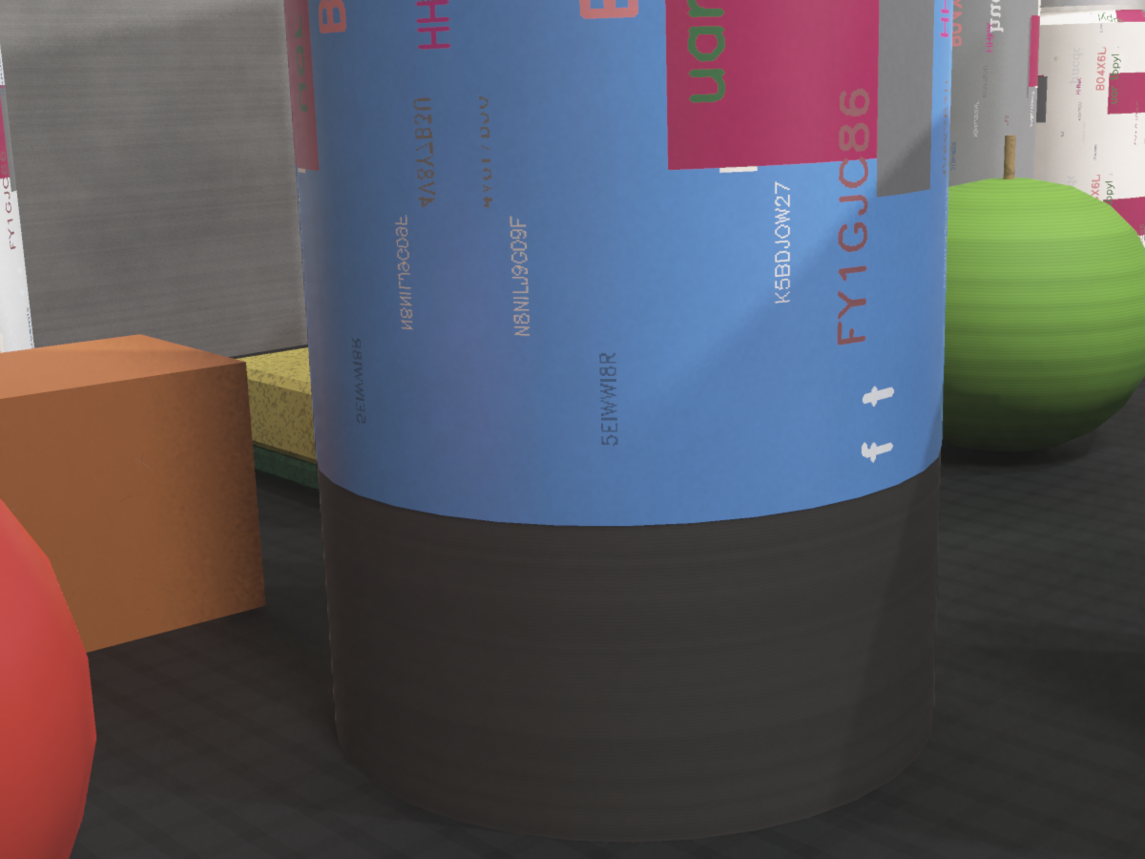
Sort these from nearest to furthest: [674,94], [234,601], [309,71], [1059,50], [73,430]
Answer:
1. [674,94]
2. [309,71]
3. [73,430]
4. [234,601]
5. [1059,50]

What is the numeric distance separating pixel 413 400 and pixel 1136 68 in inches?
20.57

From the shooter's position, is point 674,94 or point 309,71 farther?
point 309,71

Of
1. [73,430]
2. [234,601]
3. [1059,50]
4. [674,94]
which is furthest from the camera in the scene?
[1059,50]

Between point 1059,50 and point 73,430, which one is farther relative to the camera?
point 1059,50

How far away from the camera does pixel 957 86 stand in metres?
0.421

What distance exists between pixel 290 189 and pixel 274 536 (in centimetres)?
37.7

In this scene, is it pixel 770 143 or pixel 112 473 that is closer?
pixel 770 143

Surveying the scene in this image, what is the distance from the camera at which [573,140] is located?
0.163 metres

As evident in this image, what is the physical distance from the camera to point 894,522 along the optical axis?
18.8 cm

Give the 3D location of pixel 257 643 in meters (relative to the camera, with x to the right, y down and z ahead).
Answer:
(-0.053, 0.036, 0.252)

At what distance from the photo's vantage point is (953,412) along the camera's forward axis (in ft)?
1.126

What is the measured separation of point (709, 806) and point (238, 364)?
122 millimetres

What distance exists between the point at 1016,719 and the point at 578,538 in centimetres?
7.9

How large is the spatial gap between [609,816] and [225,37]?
1.695 ft

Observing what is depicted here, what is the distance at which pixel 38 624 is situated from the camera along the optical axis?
0.449 feet

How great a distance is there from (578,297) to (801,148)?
30 millimetres

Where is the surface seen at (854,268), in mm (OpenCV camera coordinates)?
(33, -19, 175)

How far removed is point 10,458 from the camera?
23.7 centimetres

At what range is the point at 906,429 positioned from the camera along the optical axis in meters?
0.187

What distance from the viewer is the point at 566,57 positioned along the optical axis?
16.2cm

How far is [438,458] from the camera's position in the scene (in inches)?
7.00

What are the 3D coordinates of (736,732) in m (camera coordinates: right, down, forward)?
(0.020, 0.036, 0.180)
